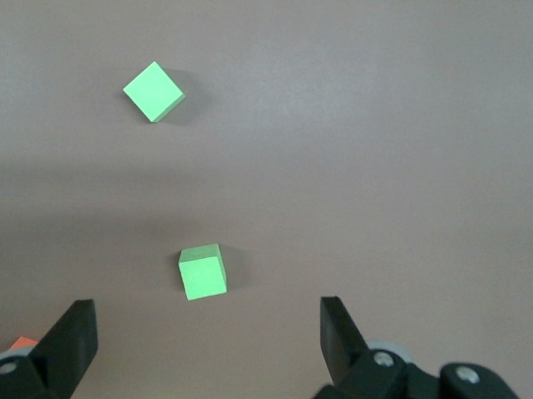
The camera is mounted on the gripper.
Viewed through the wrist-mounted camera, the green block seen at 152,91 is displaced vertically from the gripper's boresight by 11.8 centimetres up.
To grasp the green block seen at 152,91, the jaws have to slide left.
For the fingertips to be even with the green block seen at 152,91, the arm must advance 38.1 centimetres.
